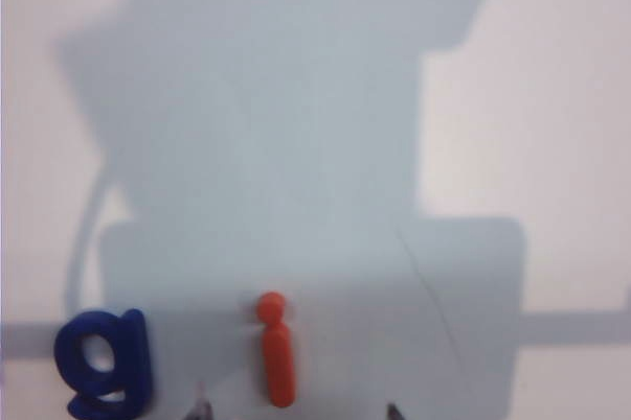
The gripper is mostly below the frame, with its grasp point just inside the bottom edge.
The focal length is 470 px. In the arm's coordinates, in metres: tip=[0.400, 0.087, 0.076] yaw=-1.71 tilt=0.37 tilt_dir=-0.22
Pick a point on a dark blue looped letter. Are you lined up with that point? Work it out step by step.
Dark blue looped letter: at (124, 332)
Where the gripper would land: (307, 334)
Gap right in the picture ≈ -0.049 m
Gap up in the picture ≈ 0.003 m
Picture right, in the arm's axes = (cos(yaw), sin(yaw)) = (cos(-1.71), sin(-1.71)) = (-0.139, -0.990)
Picture up, in the arm's axes = (-sin(yaw), cos(yaw)) = (0.990, -0.139)
Move = gap right · picture right + gap up · picture up = -0.049 · (-0.139, -0.990) + 0.003 · (0.990, -0.139) = (0.010, 0.048) m
Target = tip + move = (0.400, 0.087) + (0.010, 0.048) = (0.410, 0.135) m
Distance to move = √(0.010² + 0.048²) = 0.049 m
Lined up (within 0.02 m)? 0.049 ≥ 0.02, so no
